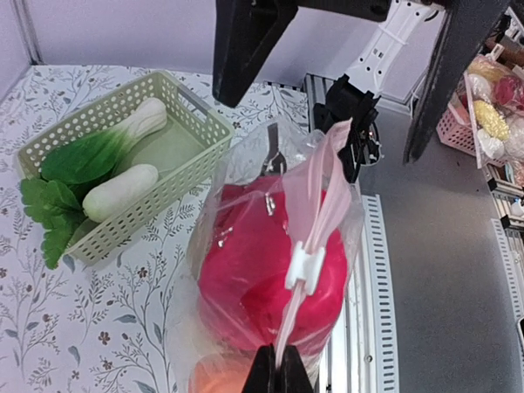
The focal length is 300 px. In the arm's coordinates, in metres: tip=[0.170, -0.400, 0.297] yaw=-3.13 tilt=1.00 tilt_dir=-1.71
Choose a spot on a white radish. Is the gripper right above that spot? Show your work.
White radish: pixel (113, 196)
Going straight down, the gripper lands at: (224, 362)
Error right in the image ≈ -0.165 m
Error up in the image ≈ 0.186 m
Image right, in the arm's axes = (cos(yaw), sin(yaw)) = (cos(-3.13), sin(-3.13)) = (-1.000, -0.012)
Image up, in the arm's axes = (-sin(yaw), cos(yaw)) = (0.012, -1.000)
Move = error right × image right + error up × image up = -0.165 × (-1.000, -0.012) + 0.186 × (0.012, -1.000) = (0.167, -0.184) m
Goal = tip + move = (0.170, -0.400) + (0.167, -0.184) = (0.337, -0.584) m
Distance to move = √(0.167² + (-0.184)²) = 0.248 m
Lined up (within 0.02 m)? 0.248 ≥ 0.02, so no
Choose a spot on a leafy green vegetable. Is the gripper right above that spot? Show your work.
Leafy green vegetable: pixel (51, 204)
Going straight down, the gripper lands at: (224, 362)
Error right in the image ≈ -0.233 m
Error up in the image ≈ 0.145 m
Image right, in the arm's axes = (cos(yaw), sin(yaw)) = (cos(-3.13), sin(-3.13)) = (-1.000, -0.012)
Image up, in the arm's axes = (-sin(yaw), cos(yaw)) = (0.012, -1.000)
Move = error right × image right + error up × image up = -0.233 × (-1.000, -0.012) + 0.145 × (0.012, -1.000) = (0.235, -0.142) m
Goal = tip + move = (0.170, -0.400) + (0.235, -0.142) = (0.405, -0.542) m
Distance to move = √(0.235² + (-0.142)²) = 0.275 m
Lined up (within 0.02 m)? 0.275 ≥ 0.02, so no
